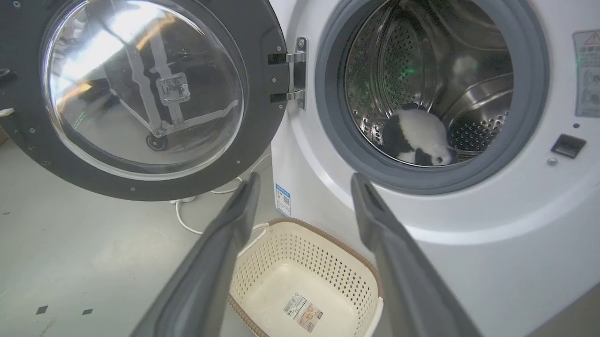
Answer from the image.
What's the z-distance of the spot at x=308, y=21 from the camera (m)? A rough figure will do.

0.41

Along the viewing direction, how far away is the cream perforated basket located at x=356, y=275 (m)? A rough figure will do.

0.50

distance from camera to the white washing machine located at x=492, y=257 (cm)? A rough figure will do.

31

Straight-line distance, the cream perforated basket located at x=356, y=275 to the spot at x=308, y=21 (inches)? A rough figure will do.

21

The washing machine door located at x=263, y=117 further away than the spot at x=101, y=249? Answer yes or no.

No

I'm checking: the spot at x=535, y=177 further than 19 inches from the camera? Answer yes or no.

No

